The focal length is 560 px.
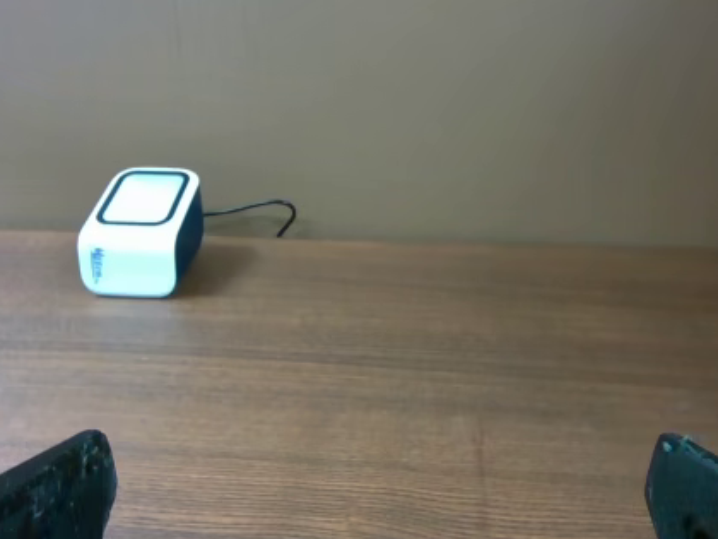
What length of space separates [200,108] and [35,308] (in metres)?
0.26

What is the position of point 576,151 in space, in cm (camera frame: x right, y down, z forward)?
(23.7, -12.8, 58.8)

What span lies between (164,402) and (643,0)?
55.8 centimetres

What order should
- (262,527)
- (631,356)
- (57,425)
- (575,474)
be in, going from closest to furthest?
(262,527) < (575,474) < (57,425) < (631,356)

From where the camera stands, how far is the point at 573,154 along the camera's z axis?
23.25 inches

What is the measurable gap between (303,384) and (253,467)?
8.1 cm

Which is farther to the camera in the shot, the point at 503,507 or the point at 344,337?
the point at 344,337

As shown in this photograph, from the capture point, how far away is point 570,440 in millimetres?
357

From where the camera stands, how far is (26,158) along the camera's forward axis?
2.077 feet

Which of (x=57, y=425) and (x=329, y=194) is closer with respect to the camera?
(x=57, y=425)

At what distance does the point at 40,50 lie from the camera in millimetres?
579

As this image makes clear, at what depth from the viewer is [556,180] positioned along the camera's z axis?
0.60 m

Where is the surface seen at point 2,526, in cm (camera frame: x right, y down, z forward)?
(-4.4, 3.2, 7.1)

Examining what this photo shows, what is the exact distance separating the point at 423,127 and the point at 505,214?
138mm

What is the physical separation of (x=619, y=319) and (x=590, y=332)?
0.138 ft

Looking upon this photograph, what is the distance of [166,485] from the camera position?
326mm

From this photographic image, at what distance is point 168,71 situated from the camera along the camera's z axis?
580 mm

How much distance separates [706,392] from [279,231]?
45.3 centimetres

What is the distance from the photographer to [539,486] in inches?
12.70

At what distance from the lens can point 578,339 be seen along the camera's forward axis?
0.46 metres

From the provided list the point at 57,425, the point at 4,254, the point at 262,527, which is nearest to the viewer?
the point at 262,527

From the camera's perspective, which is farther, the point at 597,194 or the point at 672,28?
the point at 597,194

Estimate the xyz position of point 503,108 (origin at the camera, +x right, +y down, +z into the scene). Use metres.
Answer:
(0.153, -0.170, 0.574)
